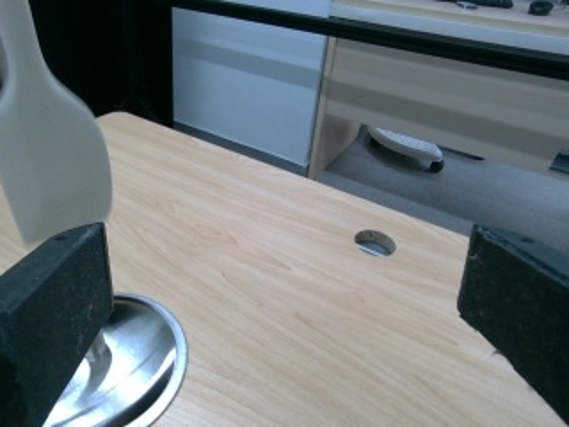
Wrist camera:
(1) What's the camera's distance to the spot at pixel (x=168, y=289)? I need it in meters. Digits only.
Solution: 0.38
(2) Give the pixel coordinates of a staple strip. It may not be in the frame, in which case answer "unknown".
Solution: unknown
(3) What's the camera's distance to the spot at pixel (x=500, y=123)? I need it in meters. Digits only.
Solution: 1.31
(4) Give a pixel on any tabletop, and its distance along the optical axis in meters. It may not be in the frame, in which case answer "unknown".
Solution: (x=376, y=242), 0.49 meters
